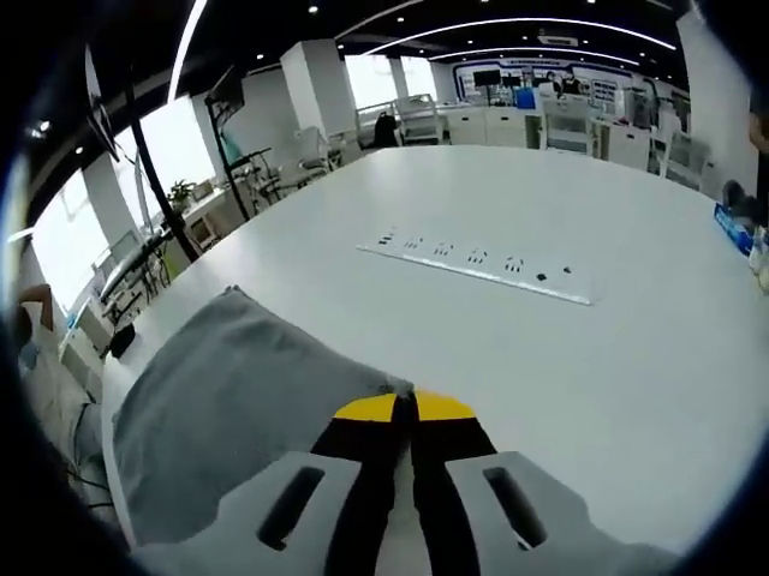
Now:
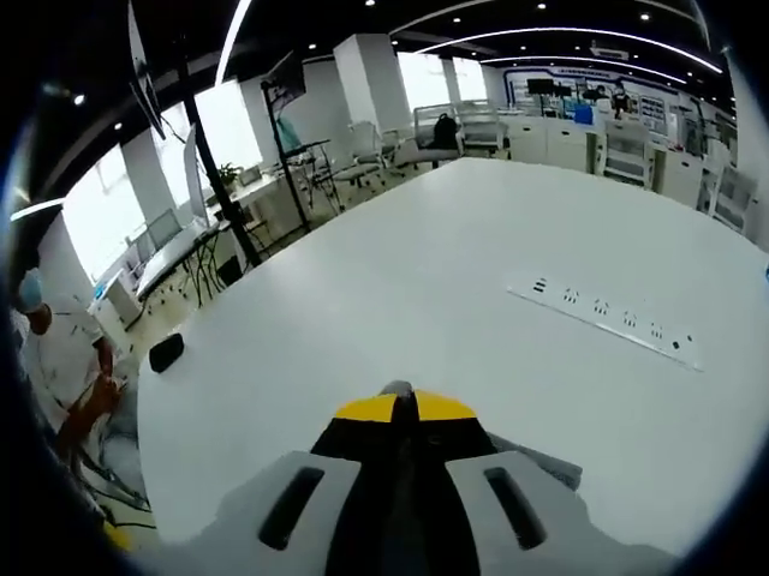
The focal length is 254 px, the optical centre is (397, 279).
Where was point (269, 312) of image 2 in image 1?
[193, 294]
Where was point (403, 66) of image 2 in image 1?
[350, 69]
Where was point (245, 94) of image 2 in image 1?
[196, 109]
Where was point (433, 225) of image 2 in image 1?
[322, 209]
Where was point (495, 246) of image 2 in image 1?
[364, 217]
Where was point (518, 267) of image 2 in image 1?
[375, 229]
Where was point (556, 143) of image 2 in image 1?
[495, 129]
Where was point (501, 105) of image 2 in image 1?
[449, 100]
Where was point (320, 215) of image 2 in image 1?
hidden
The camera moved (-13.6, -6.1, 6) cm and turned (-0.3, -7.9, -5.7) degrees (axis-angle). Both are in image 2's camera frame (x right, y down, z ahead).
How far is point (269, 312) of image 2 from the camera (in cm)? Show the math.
In image 1: (193, 294)
Lens distortion: too large to triangulate
Depth ≈ 35.4 cm
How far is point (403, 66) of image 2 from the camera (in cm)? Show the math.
In image 1: (350, 69)
Lens distortion: too large to triangulate
Depth ≈ 378.1 cm
